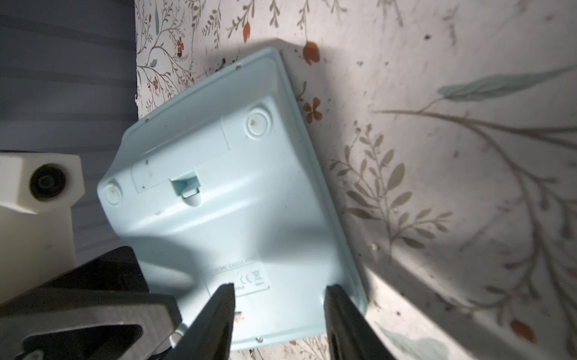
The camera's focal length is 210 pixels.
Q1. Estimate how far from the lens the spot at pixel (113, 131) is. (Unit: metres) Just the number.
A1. 0.36

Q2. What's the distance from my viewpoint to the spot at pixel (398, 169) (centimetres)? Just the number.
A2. 9

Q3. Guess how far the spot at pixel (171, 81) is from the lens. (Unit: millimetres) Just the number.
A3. 227

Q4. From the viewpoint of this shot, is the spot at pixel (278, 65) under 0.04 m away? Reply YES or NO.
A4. NO

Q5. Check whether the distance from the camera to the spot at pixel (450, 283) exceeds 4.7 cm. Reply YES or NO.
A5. YES

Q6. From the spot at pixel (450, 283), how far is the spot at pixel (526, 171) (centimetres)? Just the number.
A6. 4

